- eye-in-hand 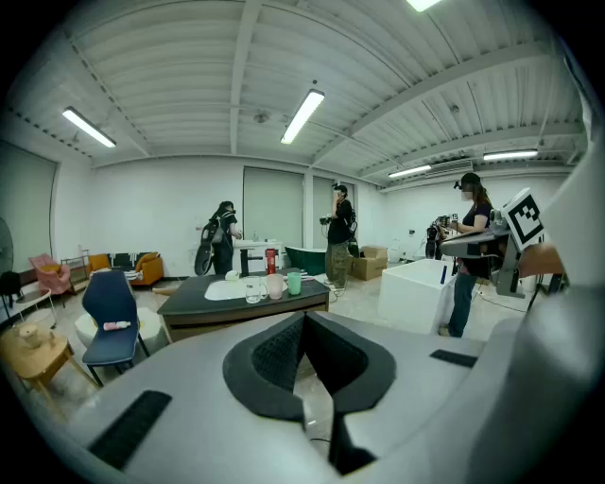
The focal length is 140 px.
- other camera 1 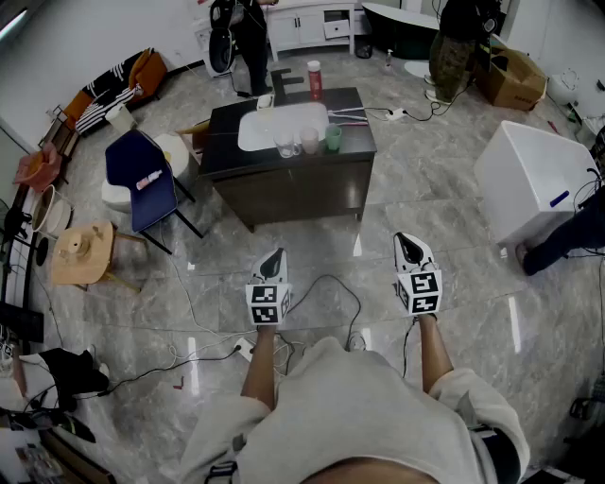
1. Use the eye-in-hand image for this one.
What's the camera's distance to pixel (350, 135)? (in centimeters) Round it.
212 centimetres.
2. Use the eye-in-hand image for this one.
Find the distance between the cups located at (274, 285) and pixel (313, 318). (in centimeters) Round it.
55 centimetres.
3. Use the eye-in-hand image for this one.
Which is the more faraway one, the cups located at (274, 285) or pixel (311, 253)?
Pixel (311, 253).
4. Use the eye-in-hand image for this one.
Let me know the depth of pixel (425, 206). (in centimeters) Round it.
356 centimetres.
